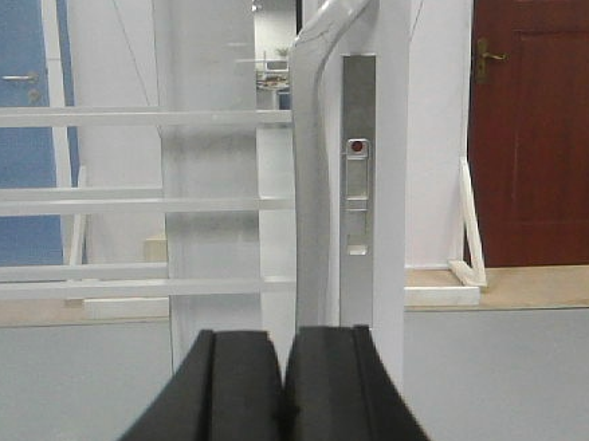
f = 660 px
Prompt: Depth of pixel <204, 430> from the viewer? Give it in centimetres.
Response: around 9.2 cm

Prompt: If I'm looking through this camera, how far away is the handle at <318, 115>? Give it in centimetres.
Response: around 48.3 cm

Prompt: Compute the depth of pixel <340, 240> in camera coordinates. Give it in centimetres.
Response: around 52.0 cm

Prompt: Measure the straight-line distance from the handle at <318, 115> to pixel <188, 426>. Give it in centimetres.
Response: around 40.6 cm

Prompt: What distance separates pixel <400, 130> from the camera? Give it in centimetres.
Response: around 50.5 cm

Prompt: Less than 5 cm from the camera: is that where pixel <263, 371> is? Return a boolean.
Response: false

